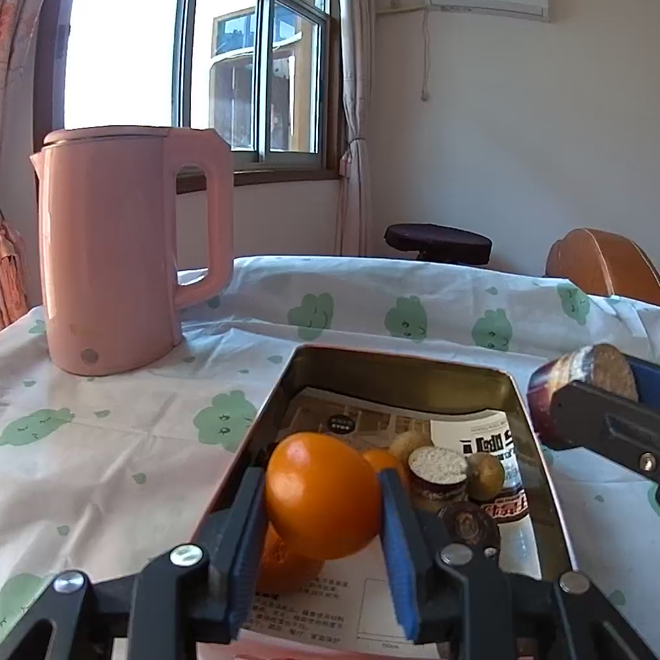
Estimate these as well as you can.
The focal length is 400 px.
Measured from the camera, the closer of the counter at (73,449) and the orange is the orange.
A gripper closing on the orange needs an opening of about 31 mm.
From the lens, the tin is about 264 mm away.
